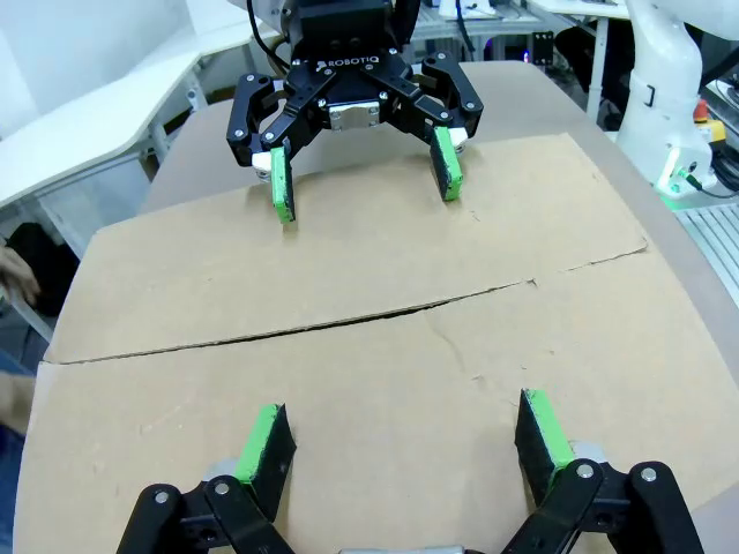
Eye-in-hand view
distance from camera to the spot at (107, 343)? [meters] ~0.180 m
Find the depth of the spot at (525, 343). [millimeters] ~155 mm
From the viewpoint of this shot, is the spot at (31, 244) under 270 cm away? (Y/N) Y
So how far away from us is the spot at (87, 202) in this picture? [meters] ~1.414 m
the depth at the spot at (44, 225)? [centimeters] ~154.3 cm
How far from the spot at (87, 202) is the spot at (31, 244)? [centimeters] ~36.0 cm
